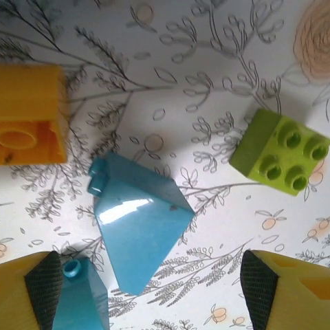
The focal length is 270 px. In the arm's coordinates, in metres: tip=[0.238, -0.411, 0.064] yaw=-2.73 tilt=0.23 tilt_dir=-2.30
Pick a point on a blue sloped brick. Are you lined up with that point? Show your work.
Blue sloped brick: at (140, 237)
Where the gripper would land: (143, 238)
Error right in the picture ≈ 0.000 m
Error up in the picture ≈ 0.000 m
Picture right, in the arm's axes = (cos(yaw), sin(yaw)) = (cos(-2.73), sin(-2.73)) = (-0.916, -0.400)
Picture up, in the arm's axes = (-sin(yaw), cos(yaw)) = (0.400, -0.916)
Move = error right × picture right + error up × picture up = 0.000 × (-0.916, -0.400) + 0.000 × (0.400, -0.916) = (0.000, 0.000) m
Goal = tip + move = (0.238, -0.411) + (0.000, 0.000) = (0.238, -0.411) m
Length of the move = √(0.000² + 0.000²) = 0.000 m
Lined up (within 0.02 m)? 0.000 < 0.02, so yes
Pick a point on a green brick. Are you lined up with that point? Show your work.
Green brick: at (280, 152)
Where the gripper would land: (143, 238)
Error right in the picture ≈ 0.066 m
Error up in the picture ≈ 0.027 m
Picture right, in the arm's axes = (cos(yaw), sin(yaw)) = (cos(-2.73), sin(-2.73)) = (-0.916, -0.400)
Picture up, in the arm's axes = (-sin(yaw), cos(yaw)) = (0.400, -0.916)
Move = error right × picture right + error up × picture up = 0.066 × (-0.916, -0.400) + 0.027 × (0.400, -0.916) = (-0.050, -0.051) m
Goal = tip + move = (0.238, -0.411) + (-0.050, -0.051) = (0.188, -0.462) m
Length of the move = √((-0.050)² + (-0.051)²) = 0.071 m
Lined up (within 0.02 m)? 0.071 ≥ 0.02, so no
